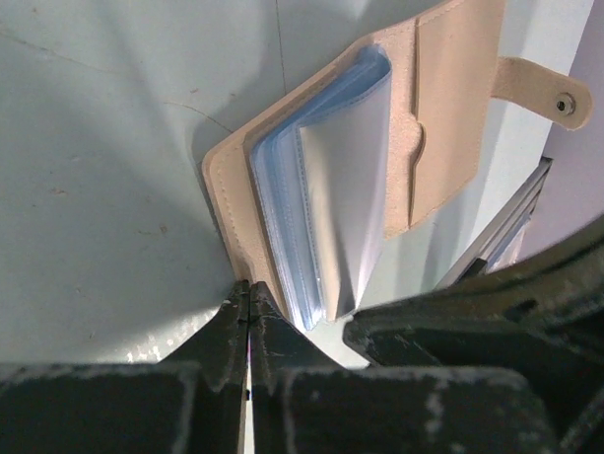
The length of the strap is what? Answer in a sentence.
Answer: Tip to tip, the strap measures about 4.7 centimeters.
